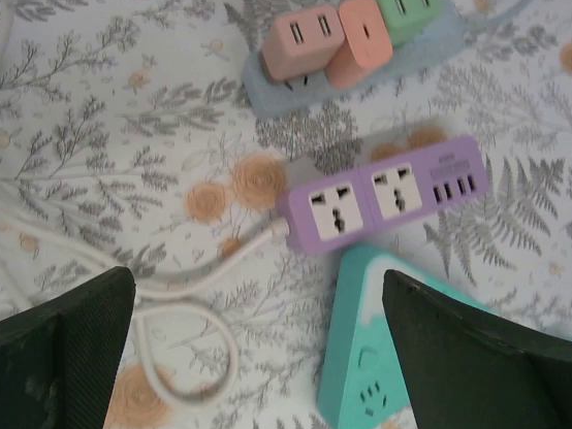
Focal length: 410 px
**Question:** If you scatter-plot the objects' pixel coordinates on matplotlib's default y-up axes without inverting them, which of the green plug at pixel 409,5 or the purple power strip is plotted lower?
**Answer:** the green plug

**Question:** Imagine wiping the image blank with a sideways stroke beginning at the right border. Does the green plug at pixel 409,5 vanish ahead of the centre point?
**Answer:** yes

